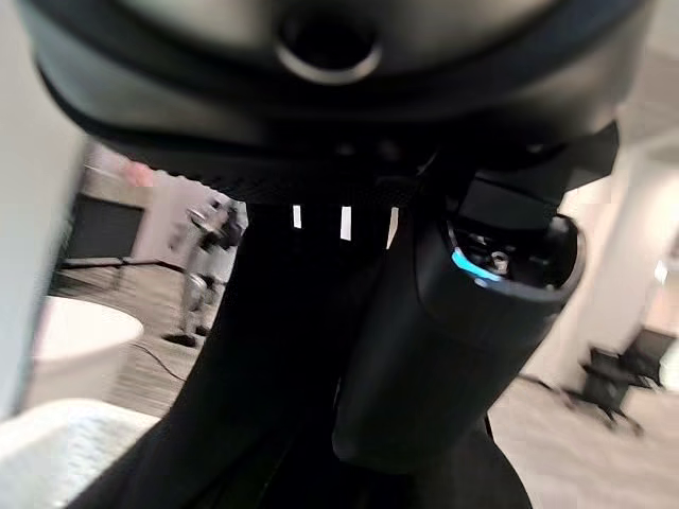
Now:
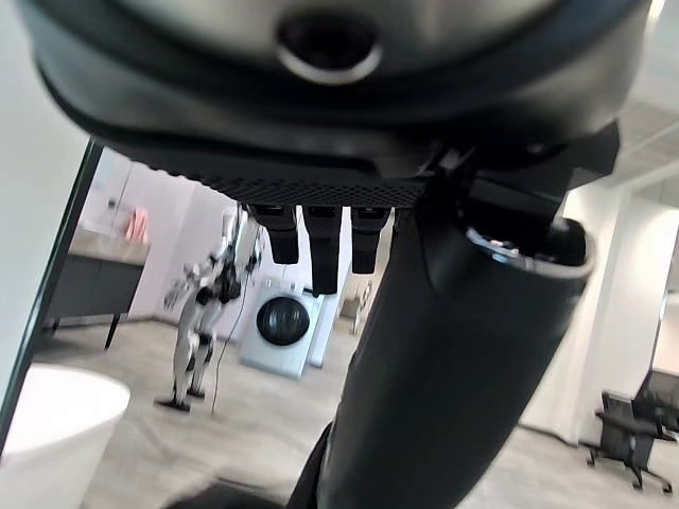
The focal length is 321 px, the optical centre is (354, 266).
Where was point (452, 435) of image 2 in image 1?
on the gripper
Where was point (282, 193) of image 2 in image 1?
on the gripper
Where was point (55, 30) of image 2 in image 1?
on the gripper
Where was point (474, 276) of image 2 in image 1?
on the gripper
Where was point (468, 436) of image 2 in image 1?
on the gripper
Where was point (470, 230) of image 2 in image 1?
on the gripper
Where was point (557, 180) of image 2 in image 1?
on the gripper
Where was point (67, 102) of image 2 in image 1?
on the gripper
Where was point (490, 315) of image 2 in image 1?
on the gripper
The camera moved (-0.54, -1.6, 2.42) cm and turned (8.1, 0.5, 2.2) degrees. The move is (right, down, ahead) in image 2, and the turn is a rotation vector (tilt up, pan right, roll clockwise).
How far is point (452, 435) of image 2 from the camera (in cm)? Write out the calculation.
In image 1: it moves with the camera, so can't triangulate
Depth ~ 6.9 cm
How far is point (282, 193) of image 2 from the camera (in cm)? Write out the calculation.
In image 1: it moves with the camera, so can't triangulate
Depth ~ 7.3 cm
